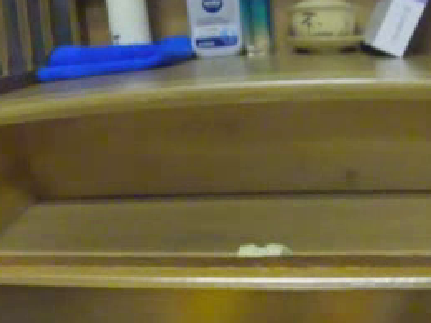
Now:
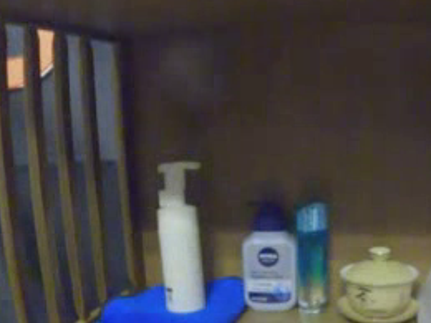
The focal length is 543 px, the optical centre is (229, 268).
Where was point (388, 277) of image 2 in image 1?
[331, 4]
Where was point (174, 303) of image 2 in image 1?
[122, 41]
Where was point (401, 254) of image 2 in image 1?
out of view
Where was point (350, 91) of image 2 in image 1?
out of view
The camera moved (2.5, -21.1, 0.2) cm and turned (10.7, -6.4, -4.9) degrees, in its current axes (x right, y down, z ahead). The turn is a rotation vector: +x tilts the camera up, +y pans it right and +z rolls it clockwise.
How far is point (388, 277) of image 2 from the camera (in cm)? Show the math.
Same point in image 1: (331, 4)
Lens distortion: too large to triangulate
Depth: about 53.1 cm
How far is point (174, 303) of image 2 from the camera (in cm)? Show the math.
Same point in image 1: (122, 41)
Lens distortion: too large to triangulate
Depth: about 58.8 cm
